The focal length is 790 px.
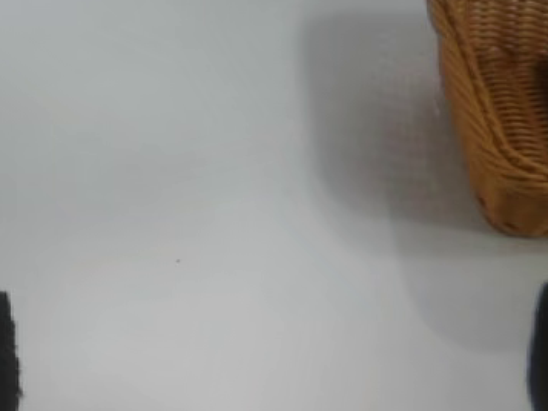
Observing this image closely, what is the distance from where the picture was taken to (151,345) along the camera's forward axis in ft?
1.302

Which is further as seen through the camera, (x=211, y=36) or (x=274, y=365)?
(x=211, y=36)

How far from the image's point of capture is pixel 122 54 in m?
0.517

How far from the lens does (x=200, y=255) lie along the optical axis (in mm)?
430

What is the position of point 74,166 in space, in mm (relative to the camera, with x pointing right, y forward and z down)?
(-115, 460, -23)

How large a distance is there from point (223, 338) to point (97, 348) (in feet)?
0.203

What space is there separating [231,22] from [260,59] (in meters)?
0.040

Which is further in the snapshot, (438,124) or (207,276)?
(438,124)

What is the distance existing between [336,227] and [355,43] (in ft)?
0.510

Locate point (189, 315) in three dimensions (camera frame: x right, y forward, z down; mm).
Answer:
(-43, 409, 56)

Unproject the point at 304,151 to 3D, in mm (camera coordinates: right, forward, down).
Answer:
(19, 480, -33)

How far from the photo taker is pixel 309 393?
0.388 metres

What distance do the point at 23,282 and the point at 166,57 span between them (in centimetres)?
18.3

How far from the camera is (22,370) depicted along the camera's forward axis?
0.384m

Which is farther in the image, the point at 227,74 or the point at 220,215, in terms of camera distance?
the point at 227,74

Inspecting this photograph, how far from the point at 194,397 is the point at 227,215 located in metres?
0.109

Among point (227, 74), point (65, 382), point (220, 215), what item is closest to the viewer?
point (65, 382)

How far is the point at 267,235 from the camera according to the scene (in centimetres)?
44.2

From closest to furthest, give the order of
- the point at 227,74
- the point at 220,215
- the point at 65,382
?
the point at 65,382 < the point at 220,215 < the point at 227,74

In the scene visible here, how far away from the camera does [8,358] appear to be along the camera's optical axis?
0.400ft

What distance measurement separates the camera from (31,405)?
37.4 cm

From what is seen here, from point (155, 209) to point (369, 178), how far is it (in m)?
0.127

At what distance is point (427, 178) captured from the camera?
475 millimetres
